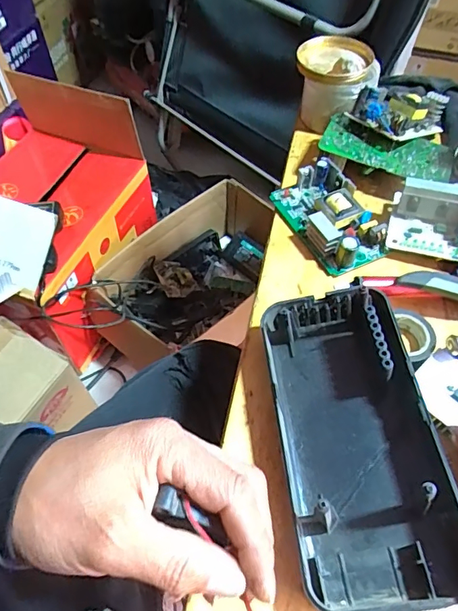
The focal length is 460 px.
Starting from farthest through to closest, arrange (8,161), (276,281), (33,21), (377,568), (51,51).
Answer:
(51,51) > (33,21) > (8,161) > (276,281) > (377,568)

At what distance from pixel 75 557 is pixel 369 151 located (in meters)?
0.445

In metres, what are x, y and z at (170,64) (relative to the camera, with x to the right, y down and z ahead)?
(-0.138, -0.570, 1.090)

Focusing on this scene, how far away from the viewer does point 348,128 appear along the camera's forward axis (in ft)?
1.668

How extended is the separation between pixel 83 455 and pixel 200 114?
3.323 ft

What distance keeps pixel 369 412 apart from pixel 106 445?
0.205 m

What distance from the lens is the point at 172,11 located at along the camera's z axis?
102.1 cm

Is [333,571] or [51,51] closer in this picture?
[333,571]

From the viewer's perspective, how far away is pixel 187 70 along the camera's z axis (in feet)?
3.440

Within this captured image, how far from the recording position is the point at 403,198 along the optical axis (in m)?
0.448

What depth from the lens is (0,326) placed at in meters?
0.653

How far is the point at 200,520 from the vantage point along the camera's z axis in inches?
8.81

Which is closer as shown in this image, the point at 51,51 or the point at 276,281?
the point at 276,281

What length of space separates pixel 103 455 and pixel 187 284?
80.2cm

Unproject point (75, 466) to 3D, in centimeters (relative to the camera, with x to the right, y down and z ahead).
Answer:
(-7.1, 7.5, 21.4)

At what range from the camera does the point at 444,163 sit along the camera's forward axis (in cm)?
47.8

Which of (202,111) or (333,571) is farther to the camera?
(202,111)

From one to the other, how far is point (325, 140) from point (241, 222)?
0.610m

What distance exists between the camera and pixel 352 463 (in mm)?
325

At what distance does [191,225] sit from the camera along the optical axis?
3.359 ft

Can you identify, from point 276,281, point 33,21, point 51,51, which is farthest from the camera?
point 51,51

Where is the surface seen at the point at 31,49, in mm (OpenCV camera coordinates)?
(-521, -674, 1214)

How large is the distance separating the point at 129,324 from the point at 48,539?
743mm
